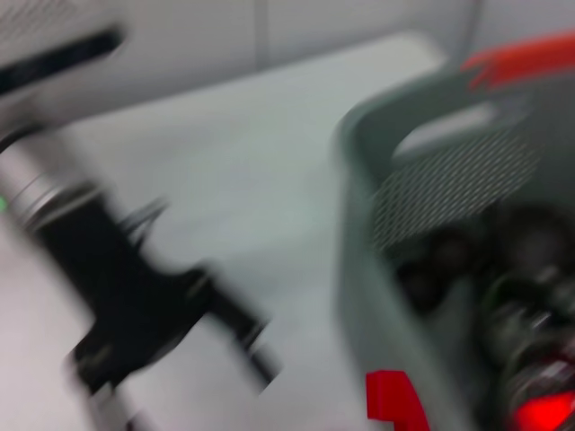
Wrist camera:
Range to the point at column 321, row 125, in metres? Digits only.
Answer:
0.661
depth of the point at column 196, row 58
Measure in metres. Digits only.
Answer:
0.680
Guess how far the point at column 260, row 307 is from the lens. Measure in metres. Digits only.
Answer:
0.497
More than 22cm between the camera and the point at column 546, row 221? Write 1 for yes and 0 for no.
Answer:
1
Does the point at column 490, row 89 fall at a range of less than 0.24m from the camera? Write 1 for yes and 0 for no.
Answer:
0
